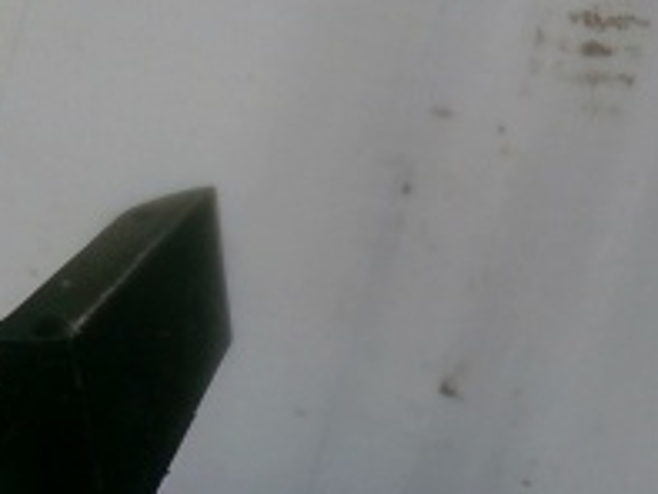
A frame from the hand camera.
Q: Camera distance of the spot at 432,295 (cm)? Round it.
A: roughly 27cm
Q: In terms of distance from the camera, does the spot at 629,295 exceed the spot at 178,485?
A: no
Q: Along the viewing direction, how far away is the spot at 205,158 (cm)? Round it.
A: roughly 30cm
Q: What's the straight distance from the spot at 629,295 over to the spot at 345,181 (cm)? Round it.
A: roughly 11cm
